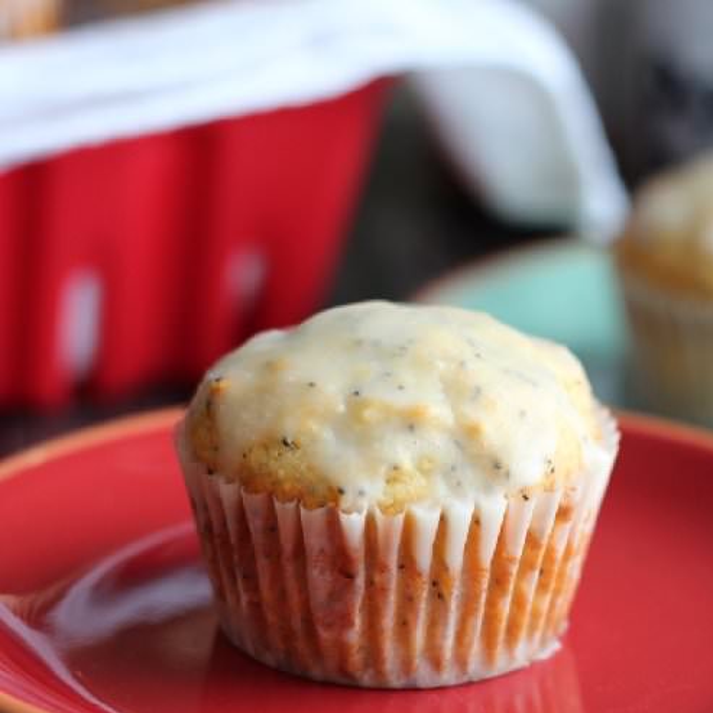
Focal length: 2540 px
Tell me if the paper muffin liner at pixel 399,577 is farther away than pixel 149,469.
No.

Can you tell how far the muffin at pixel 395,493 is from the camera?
Around 40.0 centimetres.

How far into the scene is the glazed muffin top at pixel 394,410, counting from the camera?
Around 40.4 centimetres.

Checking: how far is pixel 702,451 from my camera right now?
Around 48.0 centimetres.

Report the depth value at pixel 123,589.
Around 43.6 centimetres.

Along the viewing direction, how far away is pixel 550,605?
Around 42.4 centimetres.

